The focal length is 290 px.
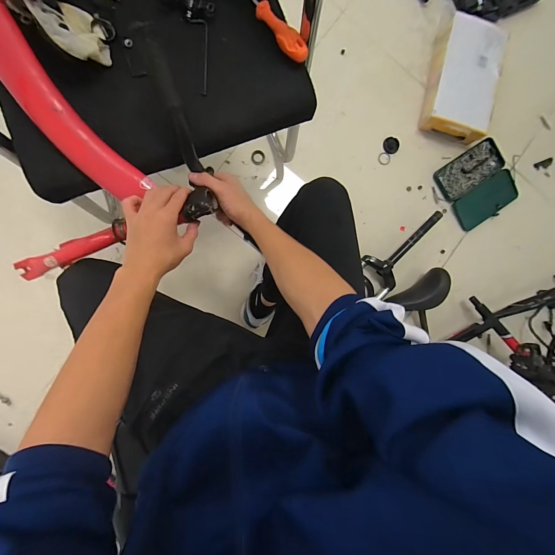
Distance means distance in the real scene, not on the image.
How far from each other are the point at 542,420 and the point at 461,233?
3.174 ft

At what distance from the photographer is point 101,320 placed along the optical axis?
13.13 inches

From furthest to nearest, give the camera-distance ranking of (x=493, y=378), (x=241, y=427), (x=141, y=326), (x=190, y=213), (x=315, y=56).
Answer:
(x=315, y=56) > (x=190, y=213) > (x=141, y=326) > (x=241, y=427) > (x=493, y=378)

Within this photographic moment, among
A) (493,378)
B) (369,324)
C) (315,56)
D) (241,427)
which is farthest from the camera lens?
(315,56)

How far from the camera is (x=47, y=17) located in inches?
14.77

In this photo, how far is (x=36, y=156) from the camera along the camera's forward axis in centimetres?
44.2

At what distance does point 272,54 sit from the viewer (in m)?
0.478

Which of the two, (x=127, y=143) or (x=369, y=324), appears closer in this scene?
(x=369, y=324)

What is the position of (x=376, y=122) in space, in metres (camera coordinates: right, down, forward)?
(0.321, -0.504, 0.950)

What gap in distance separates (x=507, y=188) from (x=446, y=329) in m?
0.536

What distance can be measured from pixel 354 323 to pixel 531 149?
119.6 cm

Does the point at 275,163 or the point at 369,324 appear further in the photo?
the point at 275,163

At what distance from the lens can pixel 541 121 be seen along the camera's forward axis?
1.008m

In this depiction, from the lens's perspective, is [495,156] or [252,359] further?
[495,156]

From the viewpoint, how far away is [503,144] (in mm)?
1124

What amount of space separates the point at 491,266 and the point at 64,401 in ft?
5.067

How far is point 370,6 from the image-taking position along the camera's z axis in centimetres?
97.3

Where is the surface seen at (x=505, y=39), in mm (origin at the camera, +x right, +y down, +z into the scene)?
(704, -736, 905)

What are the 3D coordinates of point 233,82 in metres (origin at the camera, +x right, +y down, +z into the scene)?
(-0.072, -0.316, 0.474)

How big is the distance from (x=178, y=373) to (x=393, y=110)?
3.264ft

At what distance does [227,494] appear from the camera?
27.6 cm

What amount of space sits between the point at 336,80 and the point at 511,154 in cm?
70.8

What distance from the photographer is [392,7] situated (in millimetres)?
971
